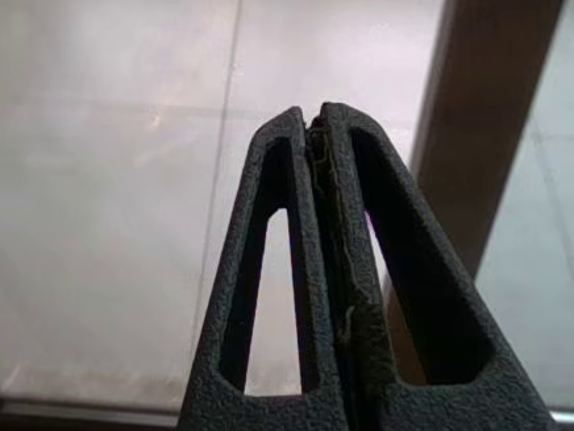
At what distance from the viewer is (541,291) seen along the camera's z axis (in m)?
0.87

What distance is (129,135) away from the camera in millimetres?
766

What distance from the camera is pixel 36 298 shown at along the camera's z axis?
3.045ft

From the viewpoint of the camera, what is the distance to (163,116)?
2.527 ft

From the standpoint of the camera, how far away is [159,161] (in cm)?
79.4

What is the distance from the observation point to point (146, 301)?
0.92 meters

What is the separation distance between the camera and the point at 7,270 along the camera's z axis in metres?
0.89

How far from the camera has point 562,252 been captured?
824 millimetres

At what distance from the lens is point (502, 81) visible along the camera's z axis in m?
0.69

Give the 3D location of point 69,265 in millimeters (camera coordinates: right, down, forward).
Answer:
(-232, 52, 884)
